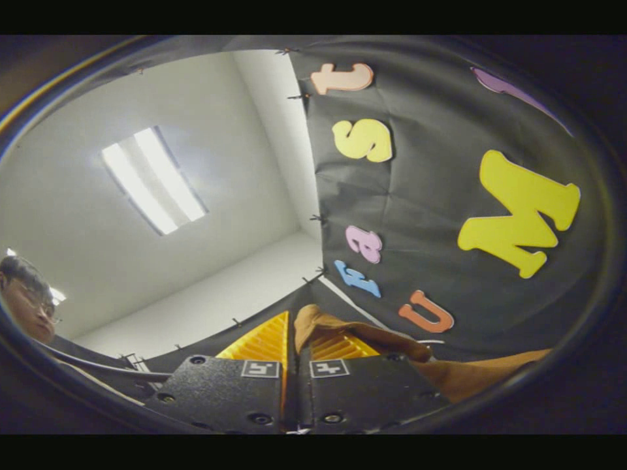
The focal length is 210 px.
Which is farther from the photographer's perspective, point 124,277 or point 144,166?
point 124,277

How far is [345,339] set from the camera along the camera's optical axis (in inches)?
3.94

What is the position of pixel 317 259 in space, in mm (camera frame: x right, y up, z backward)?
(35, -255, -1892)

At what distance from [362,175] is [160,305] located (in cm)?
207.1

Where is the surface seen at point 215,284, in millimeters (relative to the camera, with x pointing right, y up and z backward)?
(-923, -530, -1754)

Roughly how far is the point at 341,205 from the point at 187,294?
1.729 metres

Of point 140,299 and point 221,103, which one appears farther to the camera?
point 140,299

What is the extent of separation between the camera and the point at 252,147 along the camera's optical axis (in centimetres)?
134.0

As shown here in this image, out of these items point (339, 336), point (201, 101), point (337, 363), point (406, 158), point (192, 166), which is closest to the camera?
point (337, 363)

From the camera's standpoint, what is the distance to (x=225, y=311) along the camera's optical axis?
1.540 m

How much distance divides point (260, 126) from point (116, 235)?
4.474 feet

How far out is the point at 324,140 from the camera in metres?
0.656

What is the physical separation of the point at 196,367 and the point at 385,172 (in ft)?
2.058

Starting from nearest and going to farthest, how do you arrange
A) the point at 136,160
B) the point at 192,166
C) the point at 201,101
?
the point at 136,160, the point at 201,101, the point at 192,166

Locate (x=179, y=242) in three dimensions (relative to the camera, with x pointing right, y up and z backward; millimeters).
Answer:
(-1047, -61, -1383)

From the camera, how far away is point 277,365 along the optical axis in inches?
2.62

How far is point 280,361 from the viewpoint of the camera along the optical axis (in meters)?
0.077

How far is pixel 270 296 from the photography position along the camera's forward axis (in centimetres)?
163.8

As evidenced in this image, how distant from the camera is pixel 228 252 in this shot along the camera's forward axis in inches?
70.52

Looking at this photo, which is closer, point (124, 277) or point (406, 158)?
point (406, 158)

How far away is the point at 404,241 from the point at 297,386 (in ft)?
2.296

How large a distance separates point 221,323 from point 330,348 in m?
1.732

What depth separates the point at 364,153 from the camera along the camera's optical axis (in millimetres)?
573
